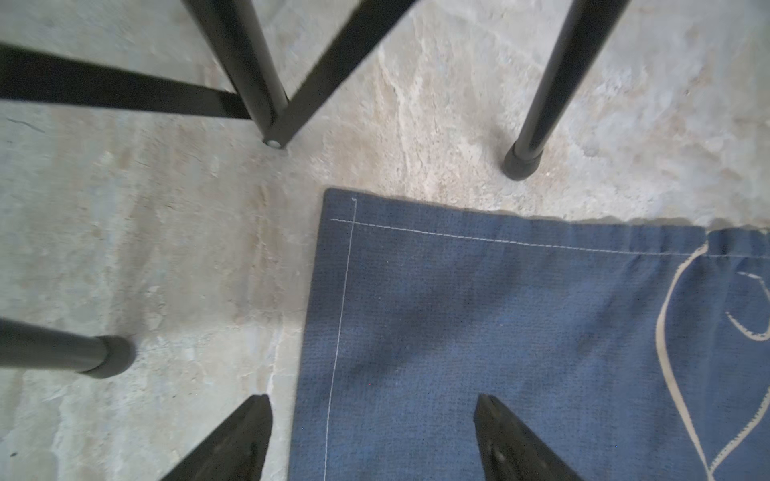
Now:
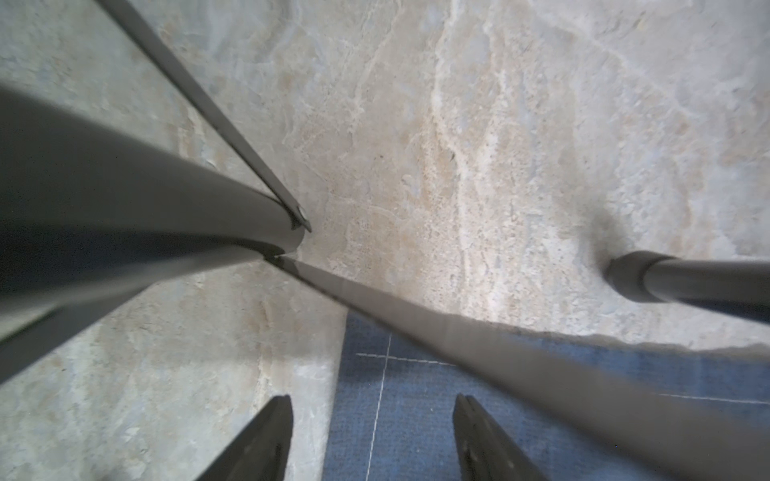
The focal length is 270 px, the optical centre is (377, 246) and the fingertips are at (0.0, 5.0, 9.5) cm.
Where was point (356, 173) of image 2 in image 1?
[329, 99]
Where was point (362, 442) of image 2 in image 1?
[336, 290]
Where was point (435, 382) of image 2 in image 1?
[389, 241]
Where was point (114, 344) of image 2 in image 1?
[144, 219]
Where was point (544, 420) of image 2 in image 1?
[469, 268]
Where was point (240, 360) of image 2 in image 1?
[243, 230]
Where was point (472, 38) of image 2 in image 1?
[402, 19]
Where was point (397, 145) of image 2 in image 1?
[356, 82]
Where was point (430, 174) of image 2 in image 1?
[379, 100]
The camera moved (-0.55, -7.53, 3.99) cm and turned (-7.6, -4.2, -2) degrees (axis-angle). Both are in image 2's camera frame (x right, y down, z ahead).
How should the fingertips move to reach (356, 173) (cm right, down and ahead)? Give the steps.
In image 1: (329, 99)
Lens distortion: small, but non-square pixels can throw off triangulation
Depth by eye ~ 10.9 cm
Right of the camera ~ -0.8 cm
Down from the camera ~ -2.8 cm
From the fingertips = (right, down, depth) - fingertips = (-0.8, -2.8, 10.9) - (0.0, 5.0, 9.5) = (-0.8, -7.8, 1.4) cm
Would the fingertips close on that exact spot? no
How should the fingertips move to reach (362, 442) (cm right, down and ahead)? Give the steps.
In image 1: (336, 290)
Lens distortion: small
With the camera's turn undone = (336, 290) rotated by (7.6, 4.2, 2) degrees = (356, 253)
Shift in y = 253 - 442 = -189 px
Pixels from centre = 253 - 246 = 7 px
Depth = (focal length * move down - pixels from centre * move ahead) / shift = (270 * (-7.53) - 7 * 3.99) / (-189) = (-2033.1 - 27.93) / (-189) = -2061.03 / (-189) = 10.9 cm
Right of the camera ~ -0.6 cm
Down from the camera ~ 7.4 cm
From the fingertips = (right, down, depth) - fingertips = (-0.6, 7.4, 10.9) - (0.0, 5.0, 9.5) = (-0.6, 2.4, 1.4) cm
Would the fingertips close on that exact spot? no
